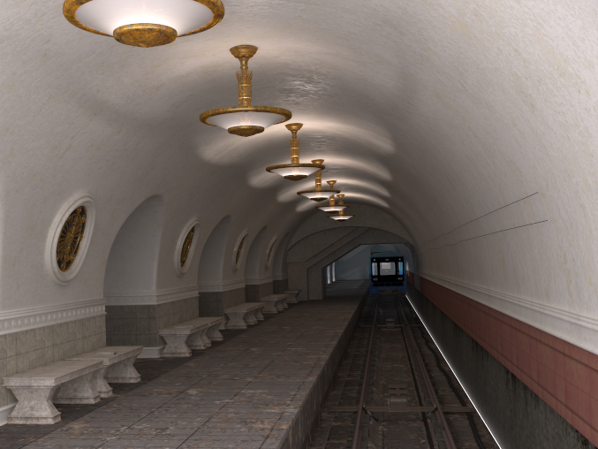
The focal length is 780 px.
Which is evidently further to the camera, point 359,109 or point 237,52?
point 359,109

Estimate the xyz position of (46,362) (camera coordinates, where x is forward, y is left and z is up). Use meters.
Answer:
(9.41, 3.12, -1.70)

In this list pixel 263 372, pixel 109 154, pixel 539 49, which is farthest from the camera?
pixel 263 372

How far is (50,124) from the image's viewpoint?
799cm

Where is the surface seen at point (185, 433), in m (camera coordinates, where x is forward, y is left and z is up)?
(7.66, 1.12, -2.08)

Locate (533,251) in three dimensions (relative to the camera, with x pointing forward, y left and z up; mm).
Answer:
(7536, -2188, -257)

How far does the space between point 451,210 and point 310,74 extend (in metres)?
4.66

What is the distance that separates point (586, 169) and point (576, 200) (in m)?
0.52

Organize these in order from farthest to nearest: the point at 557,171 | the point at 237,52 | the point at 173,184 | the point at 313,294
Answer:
the point at 313,294
the point at 173,184
the point at 237,52
the point at 557,171

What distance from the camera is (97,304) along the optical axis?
11189 millimetres

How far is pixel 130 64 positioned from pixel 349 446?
6.13m

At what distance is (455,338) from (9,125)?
42.5ft

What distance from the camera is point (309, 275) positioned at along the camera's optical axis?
115 feet

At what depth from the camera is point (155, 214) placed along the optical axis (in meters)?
13.7

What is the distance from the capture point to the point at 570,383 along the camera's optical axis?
645 cm

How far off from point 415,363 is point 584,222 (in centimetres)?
1468

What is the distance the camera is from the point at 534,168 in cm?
632

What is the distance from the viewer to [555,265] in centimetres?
670

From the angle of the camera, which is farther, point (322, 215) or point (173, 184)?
point (322, 215)

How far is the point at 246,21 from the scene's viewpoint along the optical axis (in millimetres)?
7627

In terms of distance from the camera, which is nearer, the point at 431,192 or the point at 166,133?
the point at 166,133

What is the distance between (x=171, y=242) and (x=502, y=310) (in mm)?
7113

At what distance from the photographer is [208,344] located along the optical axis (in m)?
15.9
